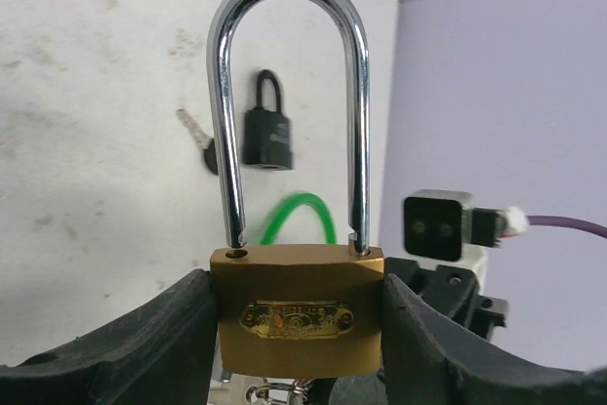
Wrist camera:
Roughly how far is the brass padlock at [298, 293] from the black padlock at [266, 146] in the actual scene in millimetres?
250 millimetres
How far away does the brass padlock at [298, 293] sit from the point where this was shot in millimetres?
134 millimetres
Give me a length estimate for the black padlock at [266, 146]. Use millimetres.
91 millimetres
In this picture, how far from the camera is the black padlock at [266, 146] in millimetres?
363 millimetres
